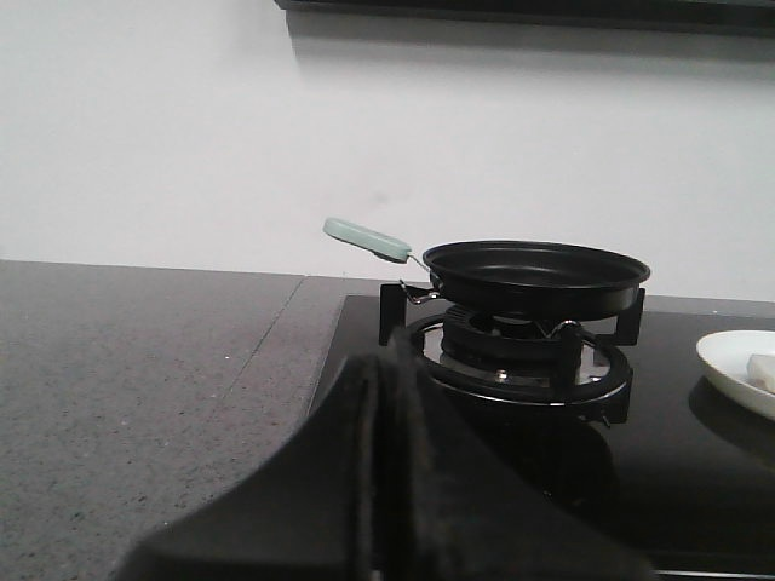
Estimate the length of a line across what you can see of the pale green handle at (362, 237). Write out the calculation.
Physical size ~ 6.3 cm
Endpoints: (324, 222), (409, 256)
Size in the image = sqrt((409 - 324)**2 + (256 - 222)**2) = 92 px
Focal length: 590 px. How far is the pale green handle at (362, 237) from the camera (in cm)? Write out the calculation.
Distance from the camera = focal length * physical size / size in the image = 590 * 6.3 / 92 = 40.4 cm
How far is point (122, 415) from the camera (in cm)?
37.2
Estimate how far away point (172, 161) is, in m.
0.719
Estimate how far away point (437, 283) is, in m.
0.428
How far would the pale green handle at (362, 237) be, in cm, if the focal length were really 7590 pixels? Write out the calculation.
Distance from the camera = focal length * physical size / size in the image = 7590 * 6.3 / 92 = 519.8 cm
